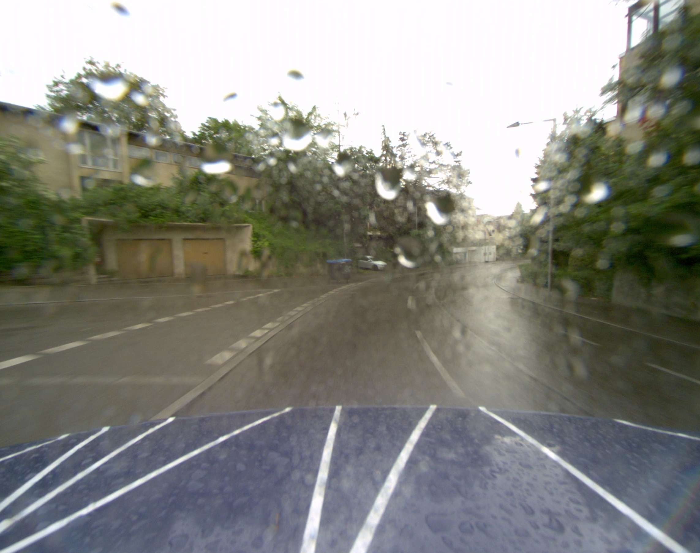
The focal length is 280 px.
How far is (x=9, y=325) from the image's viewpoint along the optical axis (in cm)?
569

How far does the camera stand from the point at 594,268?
37.1ft

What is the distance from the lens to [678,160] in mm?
6241

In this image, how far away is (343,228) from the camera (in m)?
21.4

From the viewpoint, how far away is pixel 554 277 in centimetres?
1384

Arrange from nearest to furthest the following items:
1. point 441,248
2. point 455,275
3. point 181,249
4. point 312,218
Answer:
point 181,249 → point 455,275 → point 312,218 → point 441,248

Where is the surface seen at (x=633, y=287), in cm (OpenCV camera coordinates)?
(865, 31, 892)

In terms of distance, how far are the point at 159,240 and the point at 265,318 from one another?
36.0 ft

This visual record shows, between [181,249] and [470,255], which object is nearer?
[181,249]

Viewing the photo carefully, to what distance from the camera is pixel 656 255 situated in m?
7.36

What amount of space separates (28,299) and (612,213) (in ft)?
53.6

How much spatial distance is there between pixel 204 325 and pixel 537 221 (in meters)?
18.8

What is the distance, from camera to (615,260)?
943 centimetres

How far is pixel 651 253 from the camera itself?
8.14 metres

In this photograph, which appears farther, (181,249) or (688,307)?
(181,249)

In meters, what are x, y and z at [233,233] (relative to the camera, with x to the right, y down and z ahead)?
(-7.36, -2.67, 17.08)

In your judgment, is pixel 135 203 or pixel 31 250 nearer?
pixel 31 250

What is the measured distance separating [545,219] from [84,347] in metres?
20.4

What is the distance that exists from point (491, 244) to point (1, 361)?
72.3 metres

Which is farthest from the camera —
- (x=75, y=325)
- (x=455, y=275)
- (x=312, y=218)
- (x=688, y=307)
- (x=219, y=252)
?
(x=312, y=218)

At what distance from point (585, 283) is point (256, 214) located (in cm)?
2021

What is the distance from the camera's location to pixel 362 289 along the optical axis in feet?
45.3

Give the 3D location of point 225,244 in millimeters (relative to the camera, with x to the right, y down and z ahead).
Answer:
(-7796, -2008, 17026)
